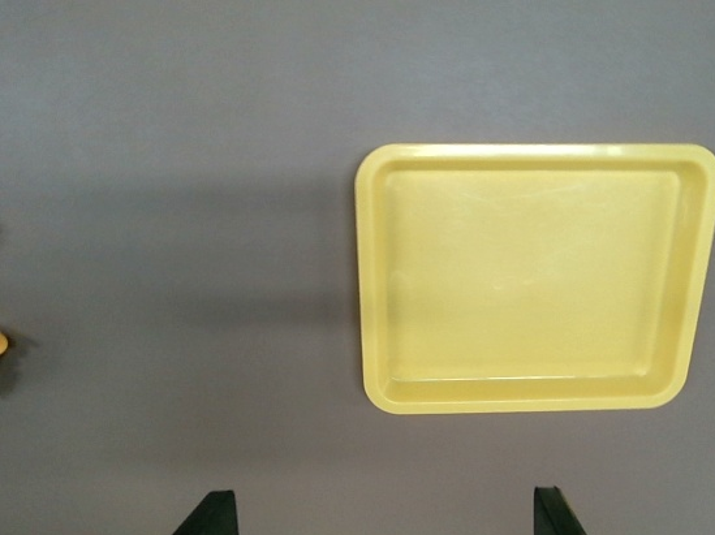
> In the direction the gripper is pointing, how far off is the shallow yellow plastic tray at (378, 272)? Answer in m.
about 0.324 m
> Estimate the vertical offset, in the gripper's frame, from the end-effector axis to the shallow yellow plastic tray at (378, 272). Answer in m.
0.062 m up
